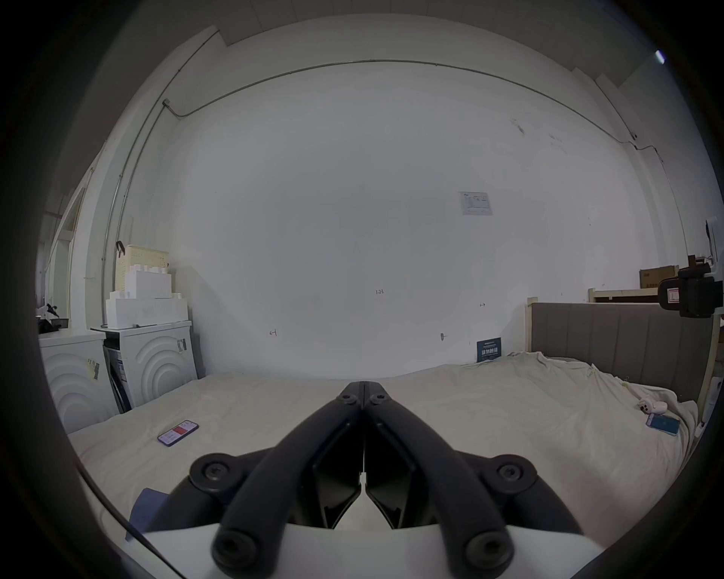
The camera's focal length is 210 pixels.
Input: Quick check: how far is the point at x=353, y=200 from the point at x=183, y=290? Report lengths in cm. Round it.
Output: My estimate is 139 cm.
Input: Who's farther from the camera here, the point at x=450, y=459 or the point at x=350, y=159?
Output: The point at x=350, y=159, by depth.
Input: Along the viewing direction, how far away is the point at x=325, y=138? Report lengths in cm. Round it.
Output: The point at x=325, y=138 sits about 121 cm away.
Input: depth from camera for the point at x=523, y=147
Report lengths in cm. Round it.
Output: Roughly 117 cm from the viewpoint.
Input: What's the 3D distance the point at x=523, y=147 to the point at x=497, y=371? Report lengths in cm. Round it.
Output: Looks like 174 cm.
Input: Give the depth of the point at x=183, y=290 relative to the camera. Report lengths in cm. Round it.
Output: Looks like 123 cm.
